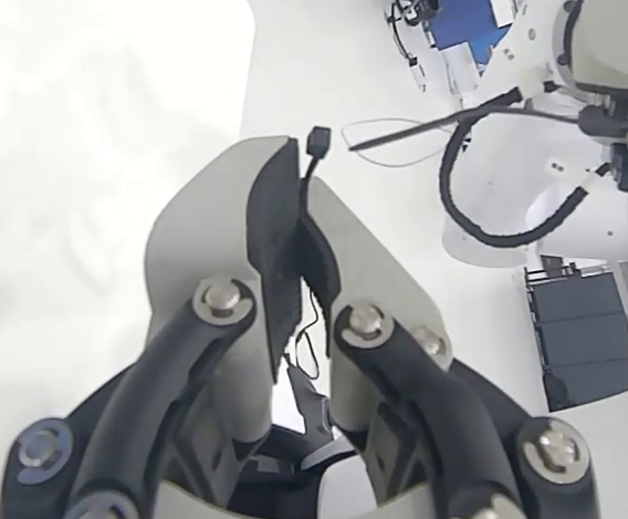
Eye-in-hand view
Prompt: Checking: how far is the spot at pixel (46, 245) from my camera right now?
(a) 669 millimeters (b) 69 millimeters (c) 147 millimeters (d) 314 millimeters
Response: d

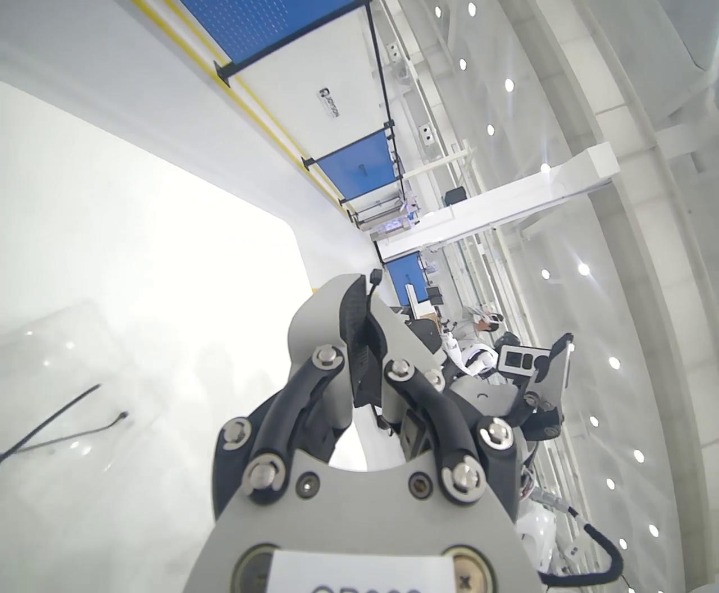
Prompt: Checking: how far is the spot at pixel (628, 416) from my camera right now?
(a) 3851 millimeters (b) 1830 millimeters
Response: a

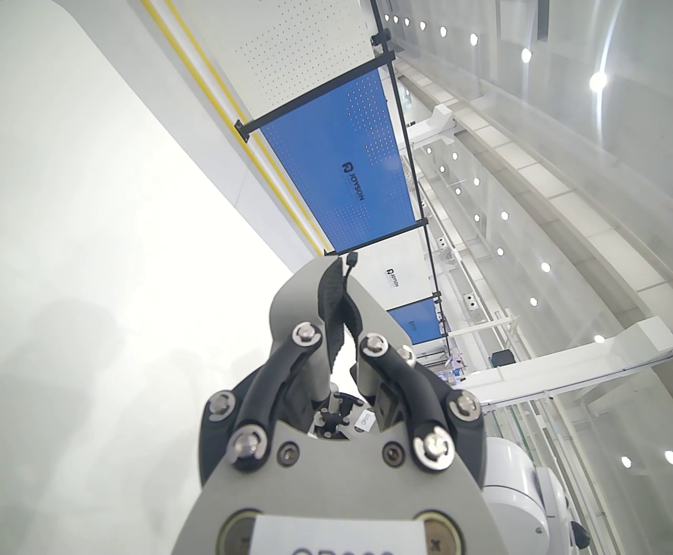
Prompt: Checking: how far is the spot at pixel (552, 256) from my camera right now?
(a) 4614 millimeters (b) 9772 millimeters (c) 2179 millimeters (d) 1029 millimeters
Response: a

